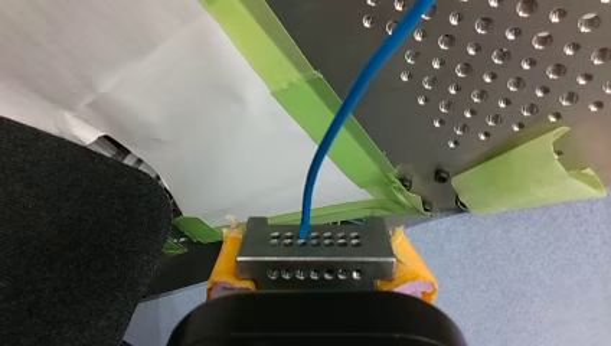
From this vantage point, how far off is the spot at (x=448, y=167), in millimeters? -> 305 mm
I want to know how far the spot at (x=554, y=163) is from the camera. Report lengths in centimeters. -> 25.0 cm
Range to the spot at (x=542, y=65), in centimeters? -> 22.4 cm
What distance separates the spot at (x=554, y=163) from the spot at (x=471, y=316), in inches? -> 8.0 in
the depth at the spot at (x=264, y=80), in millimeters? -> 293 mm
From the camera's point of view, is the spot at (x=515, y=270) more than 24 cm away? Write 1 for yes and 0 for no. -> 1
